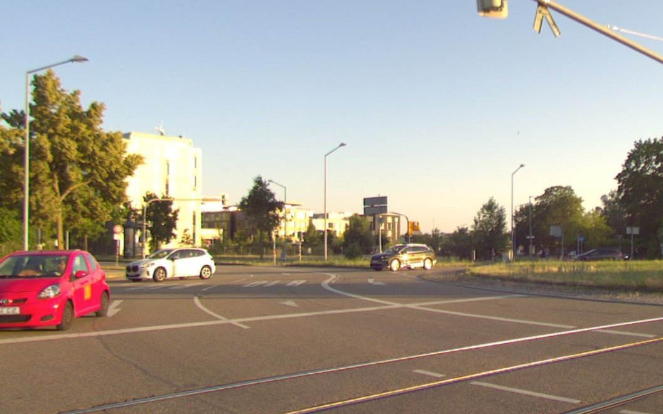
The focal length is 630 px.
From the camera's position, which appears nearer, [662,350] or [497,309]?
[662,350]

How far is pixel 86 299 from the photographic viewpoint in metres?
13.3

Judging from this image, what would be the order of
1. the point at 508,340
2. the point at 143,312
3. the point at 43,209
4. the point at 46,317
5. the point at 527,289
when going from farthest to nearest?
the point at 43,209 > the point at 527,289 > the point at 143,312 > the point at 46,317 > the point at 508,340

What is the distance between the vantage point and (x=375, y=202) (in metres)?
44.0

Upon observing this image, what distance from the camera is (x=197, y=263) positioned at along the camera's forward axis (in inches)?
1258

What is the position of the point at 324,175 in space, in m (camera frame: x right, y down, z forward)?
(-0.48, -2.70, 56.28)

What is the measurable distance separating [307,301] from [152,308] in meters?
3.72

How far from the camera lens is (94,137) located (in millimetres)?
35635

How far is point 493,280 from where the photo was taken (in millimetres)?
21743

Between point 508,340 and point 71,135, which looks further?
point 71,135

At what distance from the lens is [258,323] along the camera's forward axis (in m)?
12.1

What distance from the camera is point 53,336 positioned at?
440 inches

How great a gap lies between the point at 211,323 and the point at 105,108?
86.0ft

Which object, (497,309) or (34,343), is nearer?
(34,343)

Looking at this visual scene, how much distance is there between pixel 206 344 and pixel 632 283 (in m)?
11.8

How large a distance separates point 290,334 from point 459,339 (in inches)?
112

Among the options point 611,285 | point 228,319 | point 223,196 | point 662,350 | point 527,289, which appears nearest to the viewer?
point 662,350

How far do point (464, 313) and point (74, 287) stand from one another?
7.59 m

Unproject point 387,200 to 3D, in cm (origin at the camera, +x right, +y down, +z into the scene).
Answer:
(396, -43, 4351)

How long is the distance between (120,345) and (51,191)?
27.3 metres

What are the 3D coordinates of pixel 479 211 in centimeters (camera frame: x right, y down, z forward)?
(1815, 49, 7479)

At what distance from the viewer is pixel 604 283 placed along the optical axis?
16.9m

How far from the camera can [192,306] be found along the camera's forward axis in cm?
1620
